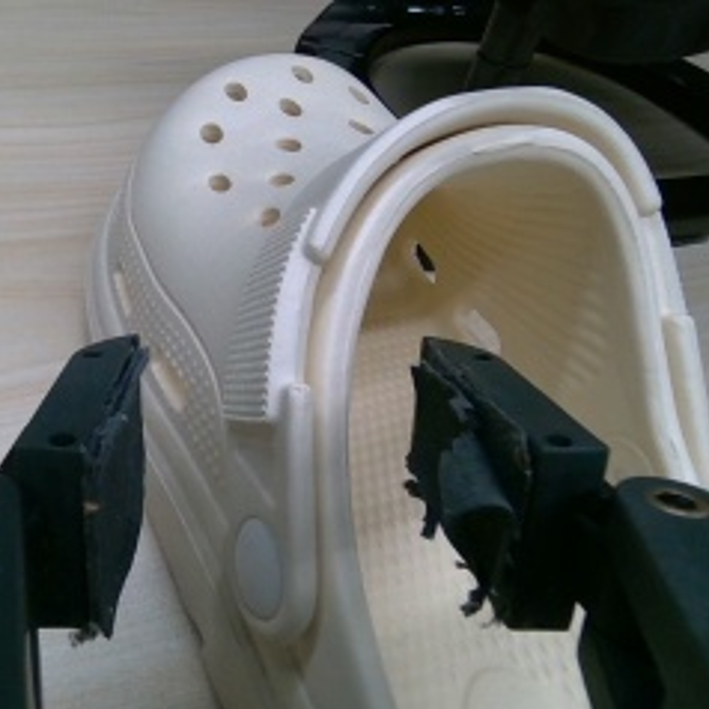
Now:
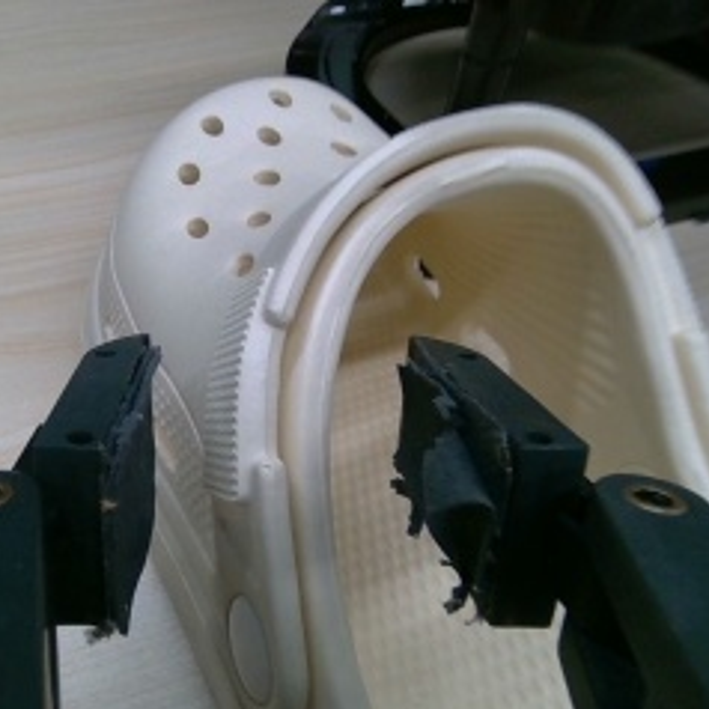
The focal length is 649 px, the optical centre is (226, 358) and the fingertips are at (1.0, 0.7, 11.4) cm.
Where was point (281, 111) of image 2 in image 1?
[303, 86]
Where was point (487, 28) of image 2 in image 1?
[505, 27]
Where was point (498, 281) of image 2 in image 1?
[498, 264]
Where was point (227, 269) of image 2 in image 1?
[252, 221]
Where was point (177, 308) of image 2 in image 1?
[199, 254]
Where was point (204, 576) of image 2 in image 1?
[206, 518]
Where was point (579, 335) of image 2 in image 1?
[574, 315]
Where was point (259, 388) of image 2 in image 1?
[293, 318]
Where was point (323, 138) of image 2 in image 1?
[342, 115]
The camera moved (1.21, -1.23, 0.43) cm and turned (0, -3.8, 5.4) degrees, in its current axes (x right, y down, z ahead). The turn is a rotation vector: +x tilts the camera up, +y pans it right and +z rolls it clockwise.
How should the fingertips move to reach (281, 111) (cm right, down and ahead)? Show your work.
Match in image 1: (303, 86)
Lens distortion: small
Corrected for the turn = (303, 86) rotated by (0, 3.8, -5.4) degrees = (321, 75)
Disparity in x = 321 - 281 = 40 px
Pixels from centre = 321 - 226 = 95 px
Depth = (focal length × move right - pixels from centre × move ahead) / disparity = (649 × 1.21 - 95 × 0.43) / 40 = (785.29 - 40.85) / 40 = 744.44 / 40 = 18.6 cm
Right of the camera = (x - centre x) × depth / focal length = (281 - 226) × 18.6 / 649 = 1.6 cm
Down from the camera = (y - centre y) × depth / focal length = (111 - 358) × 18.6 / 649 = -7.1 cm
From the fingertips = (right, down, depth) - fingertips = (1.6, -7.1, 18.6) - (1.0, 0.7, 11.4) = (0.6, -7.8, 7.2) cm
Between the fingers? no
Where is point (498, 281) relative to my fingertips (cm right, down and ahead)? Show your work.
Match in image 1: (498, 264)
Lens distortion: small
Corrected for the turn = (498, 264) rotated by (0, 3.8, -5.4) degrees = (540, 233)
Disparity in y = 233 - 281 = -48 px
Pixels from centre = 233 - 358 = -125 px
Depth = (focal length × move down - pixels from centre × move ahead) / disparity = (649 × (-1.23) - (-125) × 0.43) / (-48) = (-798.27 - (-53.75)) / (-48) = -744.52 / (-48) = 15.5 cm
Right of the camera = (x - centre x) × depth / focal length = (498 - 226) × 15.5 / 649 = 6.5 cm
Down from the camera = (y - centre y) × depth / focal length = (281 - 358) × 15.5 / 649 = -1.8 cm
From the fingertips = (right, down, depth) - fingertips = (6.5, -1.8, 15.5) - (1.0, 0.7, 11.4) = (5.5, -2.5, 4.1) cm
Between the fingers? no
